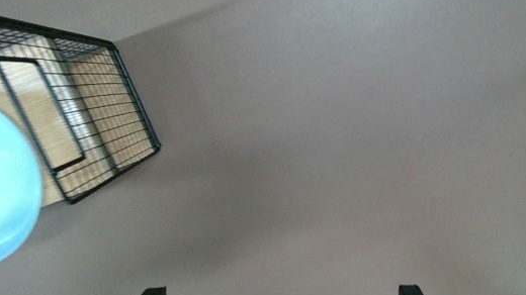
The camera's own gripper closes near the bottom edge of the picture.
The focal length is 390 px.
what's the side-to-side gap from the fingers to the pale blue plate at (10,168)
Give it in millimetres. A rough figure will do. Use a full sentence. For the fingers to line up with the pale blue plate at (10,168), the hand should shift 280 millimeters left.
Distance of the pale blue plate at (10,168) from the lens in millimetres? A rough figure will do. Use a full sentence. The image puts the pale blue plate at (10,168) at a depth of 381 millimeters.
